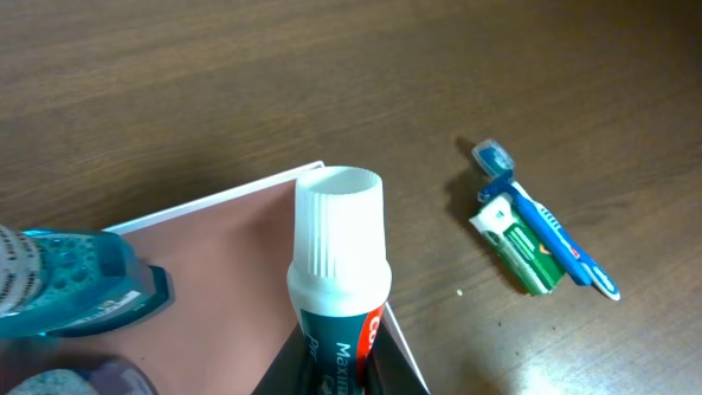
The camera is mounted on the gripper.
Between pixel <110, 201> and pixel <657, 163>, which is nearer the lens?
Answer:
Pixel <110, 201>
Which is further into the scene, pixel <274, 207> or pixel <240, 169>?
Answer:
Pixel <240, 169>
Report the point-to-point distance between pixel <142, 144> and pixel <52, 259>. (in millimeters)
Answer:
185 mm
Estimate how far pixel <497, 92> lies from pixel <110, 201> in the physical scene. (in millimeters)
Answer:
385 mm
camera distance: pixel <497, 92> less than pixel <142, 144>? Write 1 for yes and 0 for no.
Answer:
0
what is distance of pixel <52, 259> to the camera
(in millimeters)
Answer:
146 mm
